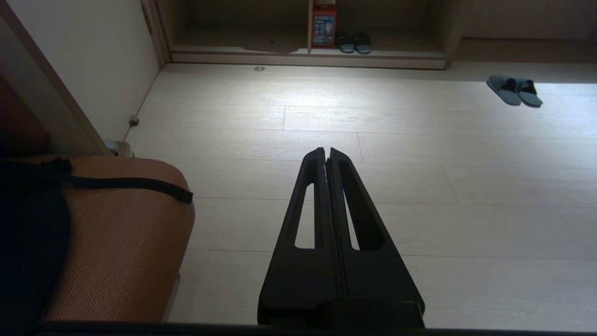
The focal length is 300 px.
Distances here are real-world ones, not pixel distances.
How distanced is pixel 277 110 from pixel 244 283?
2.714 ft

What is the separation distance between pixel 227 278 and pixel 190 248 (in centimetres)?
15.1

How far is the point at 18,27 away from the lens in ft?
1.278

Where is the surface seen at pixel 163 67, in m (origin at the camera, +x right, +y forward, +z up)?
(-0.759, 1.677, 0.568)

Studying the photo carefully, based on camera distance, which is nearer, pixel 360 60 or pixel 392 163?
pixel 392 163

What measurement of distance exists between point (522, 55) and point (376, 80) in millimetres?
1074

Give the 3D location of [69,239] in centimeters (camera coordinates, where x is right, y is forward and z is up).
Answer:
(-28.7, 37.4, -8.7)

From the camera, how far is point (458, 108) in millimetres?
1441

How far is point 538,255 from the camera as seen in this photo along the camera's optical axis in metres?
0.864

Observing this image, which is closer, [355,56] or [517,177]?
[517,177]

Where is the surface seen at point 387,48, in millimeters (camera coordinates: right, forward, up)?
(519, 1778, 713)

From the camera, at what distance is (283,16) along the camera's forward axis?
2027 millimetres

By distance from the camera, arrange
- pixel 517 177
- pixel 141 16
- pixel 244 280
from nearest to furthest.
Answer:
pixel 244 280, pixel 517 177, pixel 141 16

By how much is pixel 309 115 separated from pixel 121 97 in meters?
0.786

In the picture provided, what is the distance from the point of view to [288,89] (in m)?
1.536

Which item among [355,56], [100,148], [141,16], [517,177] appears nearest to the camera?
[100,148]

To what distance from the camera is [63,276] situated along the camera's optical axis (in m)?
0.337

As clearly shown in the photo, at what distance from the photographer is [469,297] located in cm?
76.4

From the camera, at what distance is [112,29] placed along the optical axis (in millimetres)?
1197

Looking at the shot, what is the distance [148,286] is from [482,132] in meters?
1.378

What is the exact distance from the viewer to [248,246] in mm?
869

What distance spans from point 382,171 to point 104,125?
40.55 inches

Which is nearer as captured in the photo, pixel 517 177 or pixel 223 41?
pixel 517 177
